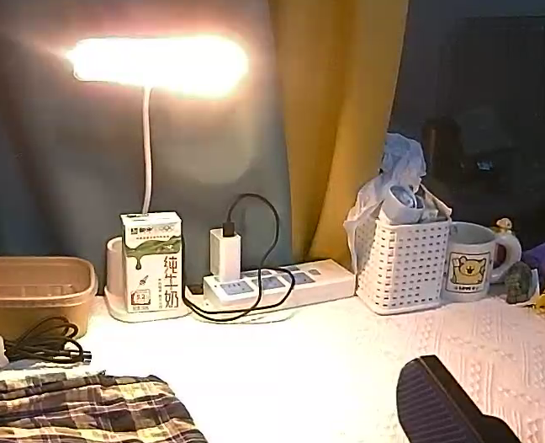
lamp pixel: (158, 68)
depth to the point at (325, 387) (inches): 18.6
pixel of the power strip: (275, 283)
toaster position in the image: Not found.
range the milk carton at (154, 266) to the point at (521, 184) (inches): 27.4
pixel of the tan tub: (19, 291)
